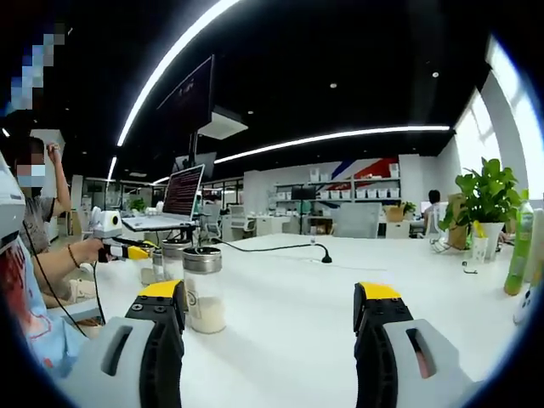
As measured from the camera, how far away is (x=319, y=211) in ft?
17.91

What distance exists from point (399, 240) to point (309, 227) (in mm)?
4491

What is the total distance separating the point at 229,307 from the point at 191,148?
2.635ft

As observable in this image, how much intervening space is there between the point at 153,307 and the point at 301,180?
5.75m

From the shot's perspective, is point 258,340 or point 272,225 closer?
point 258,340

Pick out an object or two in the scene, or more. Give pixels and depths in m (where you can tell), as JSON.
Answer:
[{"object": "laptop", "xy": [183, 191], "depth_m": 0.750}, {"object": "green bottle", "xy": [516, 255]}]

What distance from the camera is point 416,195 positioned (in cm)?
366.0

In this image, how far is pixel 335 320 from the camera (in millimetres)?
229

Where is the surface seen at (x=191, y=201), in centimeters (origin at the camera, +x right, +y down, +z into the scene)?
(-31.7, -0.7, 67.8)

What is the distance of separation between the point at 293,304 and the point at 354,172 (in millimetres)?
5325

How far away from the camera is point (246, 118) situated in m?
3.18

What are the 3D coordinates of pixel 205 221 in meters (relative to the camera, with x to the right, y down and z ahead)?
(-1.036, 0.286, 2.735)

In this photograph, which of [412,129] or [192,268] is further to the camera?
[412,129]

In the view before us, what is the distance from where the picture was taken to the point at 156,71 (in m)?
1.40

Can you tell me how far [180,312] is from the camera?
84mm

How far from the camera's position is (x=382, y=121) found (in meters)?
2.93

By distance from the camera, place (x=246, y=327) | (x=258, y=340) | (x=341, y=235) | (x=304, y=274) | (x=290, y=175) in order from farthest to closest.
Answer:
(x=290, y=175) > (x=341, y=235) > (x=304, y=274) > (x=246, y=327) > (x=258, y=340)

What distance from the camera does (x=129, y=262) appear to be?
1.392 feet
